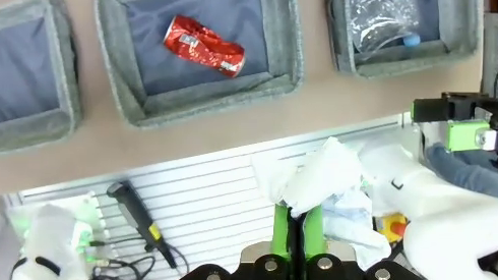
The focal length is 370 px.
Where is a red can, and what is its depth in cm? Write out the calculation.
Pixel: (190, 41)
Edge pixels: (169, 28), (241, 68)
Size in the image = sqrt((241 - 169)**2 + (68 - 28)**2) = 82 px
Actual size ~ 12.4 cm
Depth = focal length * actual size / size in the image = 370 * 12.4 / 82 = 56.0 cm
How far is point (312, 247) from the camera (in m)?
0.11
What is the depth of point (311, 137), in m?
0.84
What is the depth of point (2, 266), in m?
1.50
